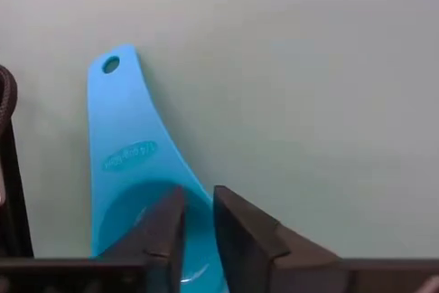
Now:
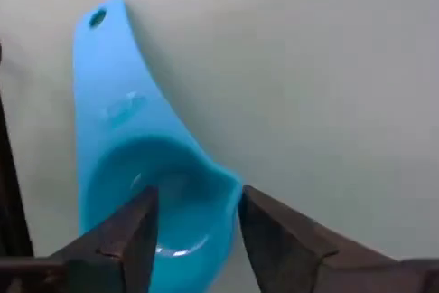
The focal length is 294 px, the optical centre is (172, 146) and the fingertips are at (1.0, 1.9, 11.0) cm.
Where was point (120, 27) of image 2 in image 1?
[133, 75]
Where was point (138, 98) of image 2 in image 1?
[150, 142]
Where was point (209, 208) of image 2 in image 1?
[206, 239]
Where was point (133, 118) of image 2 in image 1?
[146, 163]
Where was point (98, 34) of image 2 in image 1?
[111, 80]
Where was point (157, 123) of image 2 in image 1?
[167, 167]
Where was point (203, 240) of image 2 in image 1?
[203, 269]
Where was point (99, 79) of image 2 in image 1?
[114, 123]
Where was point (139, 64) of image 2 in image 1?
[152, 114]
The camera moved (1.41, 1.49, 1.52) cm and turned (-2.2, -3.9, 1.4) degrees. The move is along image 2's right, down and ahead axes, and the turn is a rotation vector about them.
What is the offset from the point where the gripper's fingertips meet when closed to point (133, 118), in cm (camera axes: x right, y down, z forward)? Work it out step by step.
In image 1: (146, 163)
Lens distortion: small
Without the rotation = (146, 163) rotated by (2.2, 3.9, -1.4) degrees = (166, 152)
Parallax in y = 152 - 118 = 34 px
Pixels from centre = 152 - 146 = 6 px
Depth = (focal length · move down - pixels from centre · move ahead) / parallax = (294 · 1.49 - 6 · 1.52) / 34 = (438.06 - 9.12) / 34 = 428.94 / 34 = 12.6 cm
Right of the camera = (x - centre x) · depth / focal length = (133 - 172) · 12.6 / 294 = -1.7 cm
Down from the camera = (y - centre y) · depth / focal length = (118 - 146) · 12.6 / 294 = -1.2 cm
From the fingertips = (right, down, depth) - fingertips = (-1.7, -1.2, 12.6) - (1.0, 1.9, 11.0) = (-2.7, -3.1, 1.6) cm
Between the fingers? no
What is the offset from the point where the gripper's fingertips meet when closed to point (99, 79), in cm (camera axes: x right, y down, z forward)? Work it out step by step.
In image 1: (114, 123)
Lens distortion: small
Without the rotation = (114, 123) rotated by (2.2, 3.9, -1.4) degrees = (134, 113)
Parallax in x = 134 - 99 = 35 px
Pixels from centre = 134 - 172 = -38 px
Depth = (focal length · move right - pixels from centre · move ahead) / parallax = (294 · 1.41 - (-38) · 1.52) / 35 = (414.54 - (-57.76)) / 35 = 472.3 / 35 = 13.5 cm
Right of the camera = (x - centre x) · depth / focal length = (99 - 172) · 13.5 / 294 = -3.4 cm
Down from the camera = (y - centre y) · depth / focal length = (79 - 146) · 13.5 / 294 = -3.1 cm
From the fingertips = (right, down, depth) - fingertips = (-3.4, -3.1, 13.5) - (1.0, 1.9, 11.0) = (-4.4, -5.0, 2.5) cm
Between the fingers? no
